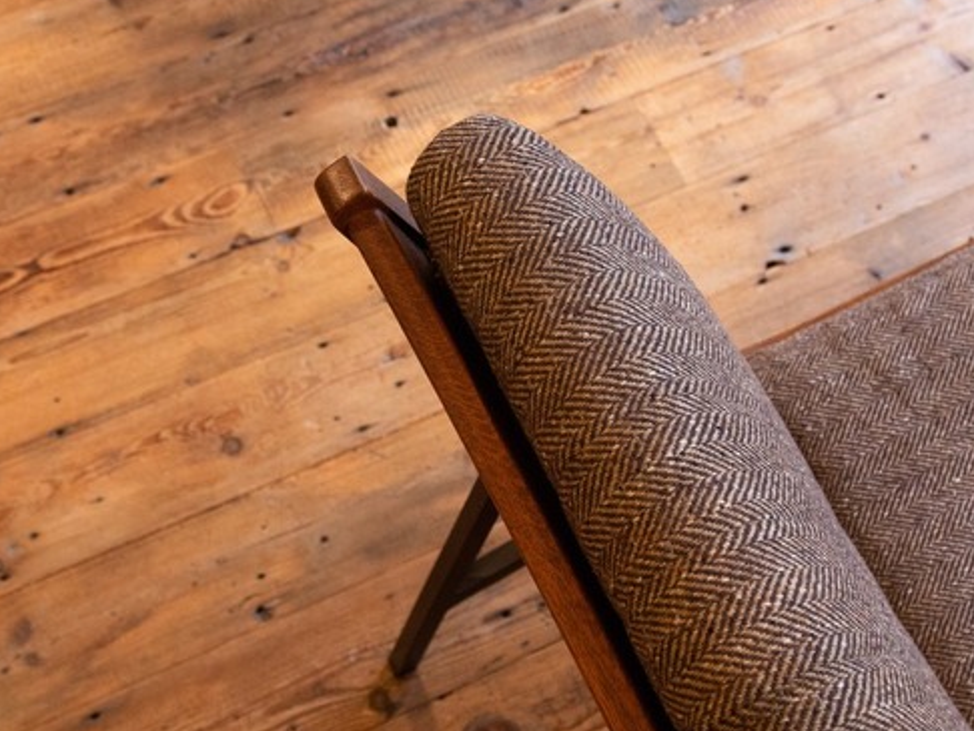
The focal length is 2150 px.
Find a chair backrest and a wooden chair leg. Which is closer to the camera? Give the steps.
Chair backrest: pixel (558, 565), depth ≈ 110.7 cm
Wooden chair leg: pixel (453, 577), depth ≈ 151.9 cm
Depths: 110.7 < 151.9
Closer: chair backrest
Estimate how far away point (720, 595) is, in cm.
104.2
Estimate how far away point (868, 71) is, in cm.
206.2
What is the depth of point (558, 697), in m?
1.740
